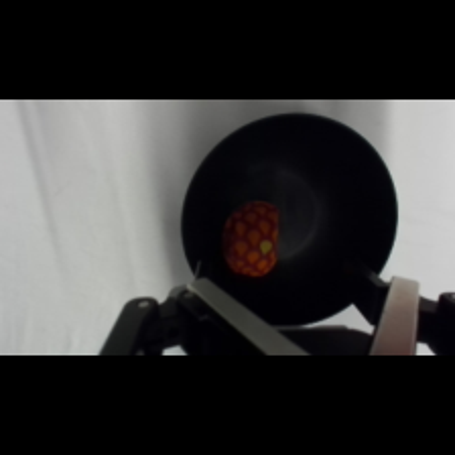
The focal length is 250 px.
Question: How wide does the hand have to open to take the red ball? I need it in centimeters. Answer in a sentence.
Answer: It's about 5.2 cm across.

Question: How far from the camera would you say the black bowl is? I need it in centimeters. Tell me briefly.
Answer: 25.2 cm.

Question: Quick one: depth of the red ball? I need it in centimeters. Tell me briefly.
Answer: 23.7 cm.

